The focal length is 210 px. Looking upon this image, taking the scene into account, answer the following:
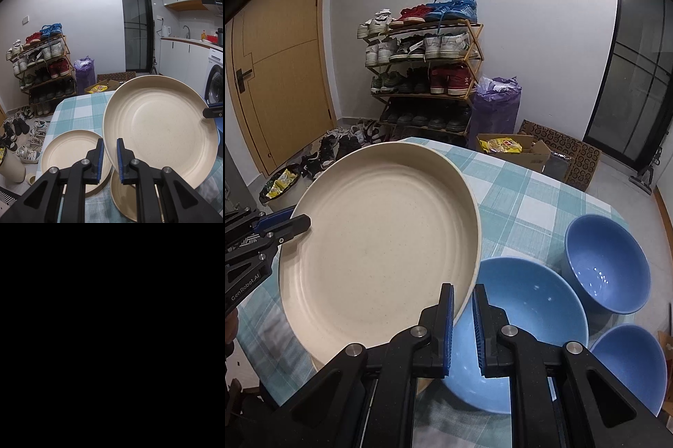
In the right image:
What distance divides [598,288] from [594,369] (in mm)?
313

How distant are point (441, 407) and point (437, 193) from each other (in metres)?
0.25

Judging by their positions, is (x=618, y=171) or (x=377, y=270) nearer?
(x=377, y=270)

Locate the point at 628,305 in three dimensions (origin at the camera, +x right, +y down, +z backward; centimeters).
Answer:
(25.0, 10.9, -19.7)

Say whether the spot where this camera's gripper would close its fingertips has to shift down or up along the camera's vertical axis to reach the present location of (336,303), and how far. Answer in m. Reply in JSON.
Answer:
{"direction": "down", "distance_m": 0.022}

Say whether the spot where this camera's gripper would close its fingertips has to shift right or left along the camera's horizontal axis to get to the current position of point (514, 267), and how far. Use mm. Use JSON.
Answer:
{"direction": "right", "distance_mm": 68}

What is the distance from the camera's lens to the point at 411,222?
6.88 inches

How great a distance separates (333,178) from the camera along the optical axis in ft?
0.64

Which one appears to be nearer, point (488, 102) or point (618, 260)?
point (618, 260)

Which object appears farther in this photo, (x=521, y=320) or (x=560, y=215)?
(x=560, y=215)

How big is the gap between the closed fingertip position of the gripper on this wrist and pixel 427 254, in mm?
48

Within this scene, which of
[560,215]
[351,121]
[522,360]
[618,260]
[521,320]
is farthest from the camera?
[351,121]

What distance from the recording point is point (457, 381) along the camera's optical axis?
0.16 metres

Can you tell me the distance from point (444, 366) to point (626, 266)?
35.6 cm

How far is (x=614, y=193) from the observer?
1194mm

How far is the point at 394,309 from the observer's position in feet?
0.48

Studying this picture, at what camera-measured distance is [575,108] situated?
87.7cm

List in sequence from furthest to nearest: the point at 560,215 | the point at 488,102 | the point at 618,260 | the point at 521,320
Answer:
1. the point at 488,102
2. the point at 560,215
3. the point at 618,260
4. the point at 521,320

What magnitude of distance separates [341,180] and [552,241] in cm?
35.1

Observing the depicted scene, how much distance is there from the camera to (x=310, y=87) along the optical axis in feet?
4.33

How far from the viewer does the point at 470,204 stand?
14.7 cm

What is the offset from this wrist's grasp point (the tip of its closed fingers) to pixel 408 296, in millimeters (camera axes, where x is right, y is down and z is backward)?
(-39, 8, -23)

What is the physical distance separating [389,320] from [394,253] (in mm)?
53

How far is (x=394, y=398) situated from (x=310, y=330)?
0.14 m

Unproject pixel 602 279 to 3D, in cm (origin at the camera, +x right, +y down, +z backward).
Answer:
(26.5, 9.2, -28.4)

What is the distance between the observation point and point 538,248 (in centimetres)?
34.6

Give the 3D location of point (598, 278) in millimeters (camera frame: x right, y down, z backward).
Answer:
(257, 90, -289)
